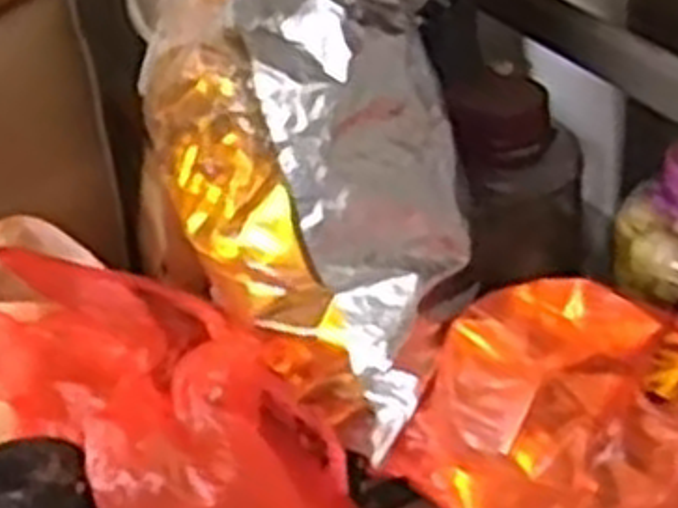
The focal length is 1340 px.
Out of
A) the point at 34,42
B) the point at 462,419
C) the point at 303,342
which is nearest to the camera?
the point at 462,419

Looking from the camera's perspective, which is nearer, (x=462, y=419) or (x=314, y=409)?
(x=462, y=419)

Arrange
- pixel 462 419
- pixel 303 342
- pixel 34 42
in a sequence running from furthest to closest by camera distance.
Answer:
pixel 34 42 > pixel 303 342 > pixel 462 419

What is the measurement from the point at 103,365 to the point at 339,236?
1.058 ft

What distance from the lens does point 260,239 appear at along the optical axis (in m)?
1.198

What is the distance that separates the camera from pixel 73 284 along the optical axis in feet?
4.518

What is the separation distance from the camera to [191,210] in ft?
4.142

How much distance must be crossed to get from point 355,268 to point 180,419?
0.658 feet

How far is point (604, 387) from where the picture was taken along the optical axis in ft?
3.699

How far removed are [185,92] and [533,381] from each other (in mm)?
396

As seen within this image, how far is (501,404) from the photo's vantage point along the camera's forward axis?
1126 mm

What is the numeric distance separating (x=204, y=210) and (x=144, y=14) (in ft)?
0.675

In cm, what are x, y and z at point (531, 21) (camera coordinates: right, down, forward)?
(22.6, -27.3, 155.8)

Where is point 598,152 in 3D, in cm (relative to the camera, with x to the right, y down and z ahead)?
(32.6, -12.8, 167.5)

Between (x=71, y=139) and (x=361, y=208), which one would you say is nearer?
(x=361, y=208)

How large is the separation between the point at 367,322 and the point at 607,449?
23.3 centimetres

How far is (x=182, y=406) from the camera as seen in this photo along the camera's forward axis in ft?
3.853

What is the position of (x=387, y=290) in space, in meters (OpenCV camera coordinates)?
(0.043, 0.032, 1.181)

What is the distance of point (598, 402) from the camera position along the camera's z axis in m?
1.122

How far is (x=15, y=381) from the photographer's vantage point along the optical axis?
52.10 inches

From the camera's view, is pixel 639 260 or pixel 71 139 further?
pixel 71 139

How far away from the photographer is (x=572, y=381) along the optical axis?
113.3cm

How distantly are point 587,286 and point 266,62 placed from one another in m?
0.352
